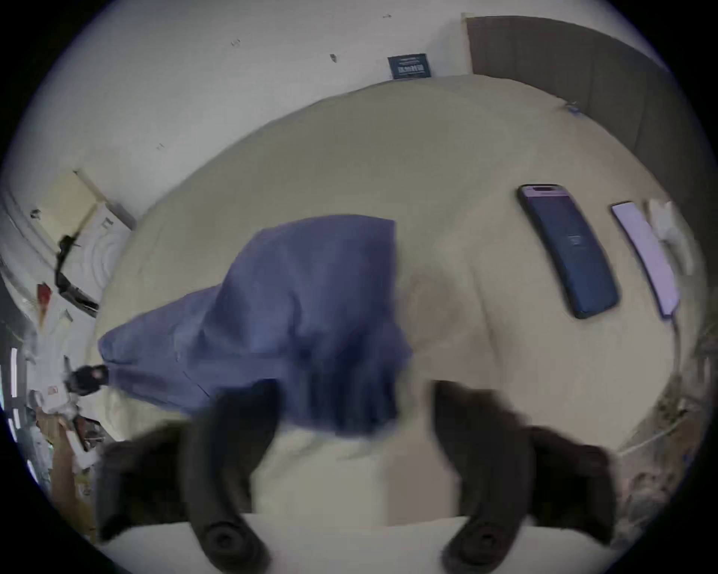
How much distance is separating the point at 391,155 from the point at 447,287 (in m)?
0.21

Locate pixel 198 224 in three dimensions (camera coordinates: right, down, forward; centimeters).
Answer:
(-33.7, -13.2, 35.1)

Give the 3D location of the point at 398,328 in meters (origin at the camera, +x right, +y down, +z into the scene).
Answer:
(0.030, 0.032, 0.159)

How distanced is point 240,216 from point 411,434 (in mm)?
356

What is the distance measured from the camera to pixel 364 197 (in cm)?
22.8

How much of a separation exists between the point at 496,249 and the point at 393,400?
147mm

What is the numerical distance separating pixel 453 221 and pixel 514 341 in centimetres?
11.8

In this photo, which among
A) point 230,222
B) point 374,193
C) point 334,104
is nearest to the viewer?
point 374,193

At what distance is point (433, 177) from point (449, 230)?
83 mm

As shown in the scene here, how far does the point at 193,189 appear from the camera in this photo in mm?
561

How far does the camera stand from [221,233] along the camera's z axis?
0.29 metres

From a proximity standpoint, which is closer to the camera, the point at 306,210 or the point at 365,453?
the point at 365,453

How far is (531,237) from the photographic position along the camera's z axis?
0.15 m

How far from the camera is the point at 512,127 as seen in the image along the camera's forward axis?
0.22 meters

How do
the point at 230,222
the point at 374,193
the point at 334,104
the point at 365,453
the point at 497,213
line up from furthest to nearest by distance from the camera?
the point at 334,104
the point at 230,222
the point at 374,193
the point at 497,213
the point at 365,453

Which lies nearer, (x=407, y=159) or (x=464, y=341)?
(x=464, y=341)

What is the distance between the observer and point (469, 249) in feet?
0.54

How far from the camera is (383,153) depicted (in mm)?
263

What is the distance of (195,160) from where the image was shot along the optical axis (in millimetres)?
772

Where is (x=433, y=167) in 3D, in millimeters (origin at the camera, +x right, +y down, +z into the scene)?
(91, -146, 221)

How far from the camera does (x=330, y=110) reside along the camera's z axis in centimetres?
49.3

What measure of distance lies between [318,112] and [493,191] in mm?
632

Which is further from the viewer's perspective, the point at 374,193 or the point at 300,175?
the point at 300,175
